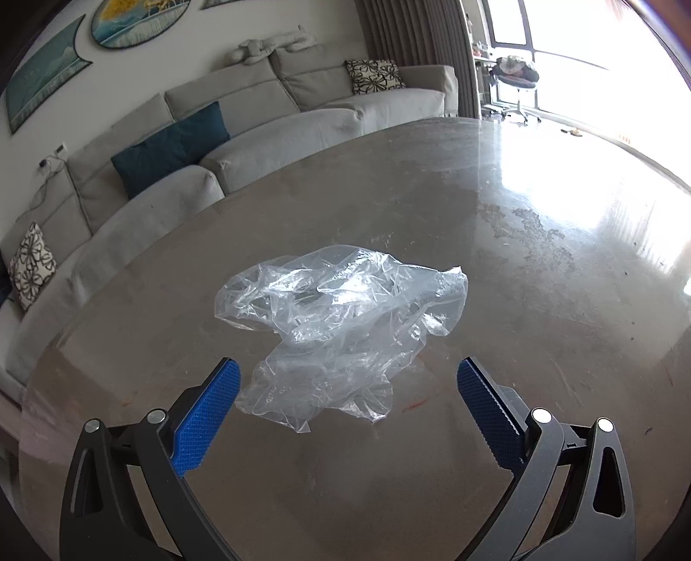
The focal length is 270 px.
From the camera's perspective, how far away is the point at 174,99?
3.383 ft

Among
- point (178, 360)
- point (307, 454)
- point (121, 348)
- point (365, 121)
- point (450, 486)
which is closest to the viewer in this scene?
point (450, 486)

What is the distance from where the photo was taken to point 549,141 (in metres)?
0.38

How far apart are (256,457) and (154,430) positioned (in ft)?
0.28

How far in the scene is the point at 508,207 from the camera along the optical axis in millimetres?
230

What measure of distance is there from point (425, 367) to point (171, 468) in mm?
130

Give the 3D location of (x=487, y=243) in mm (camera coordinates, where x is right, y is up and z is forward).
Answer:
(118, 38, 199)

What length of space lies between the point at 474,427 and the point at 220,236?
0.33 m

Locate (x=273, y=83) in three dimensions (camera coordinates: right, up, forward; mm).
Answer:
(-469, 1315, 1285)

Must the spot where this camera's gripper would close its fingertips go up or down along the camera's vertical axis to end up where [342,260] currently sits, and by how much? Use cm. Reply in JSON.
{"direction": "up", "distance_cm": 4.7}

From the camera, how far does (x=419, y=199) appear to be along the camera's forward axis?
0.881 ft

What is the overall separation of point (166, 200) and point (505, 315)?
1088 mm

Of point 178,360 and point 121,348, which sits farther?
point 121,348

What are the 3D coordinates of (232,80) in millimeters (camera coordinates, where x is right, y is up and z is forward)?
(-701, 1290, 1155)

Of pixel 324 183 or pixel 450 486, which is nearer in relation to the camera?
pixel 450 486

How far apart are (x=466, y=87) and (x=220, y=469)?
2.22m

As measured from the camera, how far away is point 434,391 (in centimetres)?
12.9

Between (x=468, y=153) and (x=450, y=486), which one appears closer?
(x=450, y=486)

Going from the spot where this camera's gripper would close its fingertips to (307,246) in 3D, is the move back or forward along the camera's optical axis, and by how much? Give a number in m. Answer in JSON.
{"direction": "forward", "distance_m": 0.116}

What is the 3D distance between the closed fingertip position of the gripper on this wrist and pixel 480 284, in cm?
11.0

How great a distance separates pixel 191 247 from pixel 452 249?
1.043 ft

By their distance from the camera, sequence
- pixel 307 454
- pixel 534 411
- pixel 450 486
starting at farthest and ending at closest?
pixel 307 454
pixel 450 486
pixel 534 411

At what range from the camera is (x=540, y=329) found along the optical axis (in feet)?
0.44

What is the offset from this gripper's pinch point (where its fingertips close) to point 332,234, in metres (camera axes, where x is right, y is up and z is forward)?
(-0.013, 0.087, 0.122)

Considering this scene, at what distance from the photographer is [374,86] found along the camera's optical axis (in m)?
1.42

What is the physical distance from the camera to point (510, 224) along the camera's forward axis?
0.691ft

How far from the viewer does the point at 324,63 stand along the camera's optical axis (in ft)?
4.49
